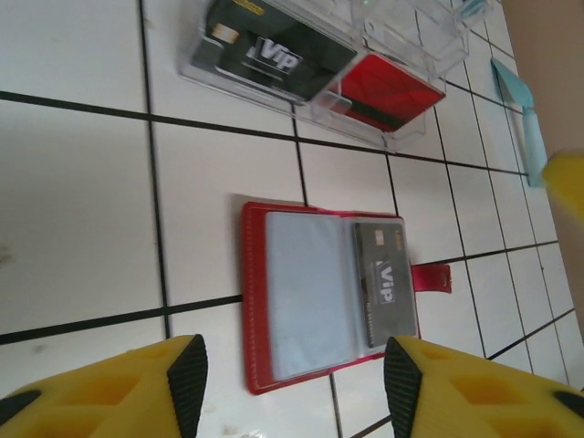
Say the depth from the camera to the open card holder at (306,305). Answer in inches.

I'd estimate 8.5 inches.

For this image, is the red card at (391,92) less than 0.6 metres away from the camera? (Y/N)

Y.

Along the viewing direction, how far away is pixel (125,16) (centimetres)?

About 19.1 centimetres from the camera.

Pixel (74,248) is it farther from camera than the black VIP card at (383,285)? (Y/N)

N.

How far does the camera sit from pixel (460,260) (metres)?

Looks like 0.353 metres.

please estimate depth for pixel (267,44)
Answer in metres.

That's 0.202 metres.

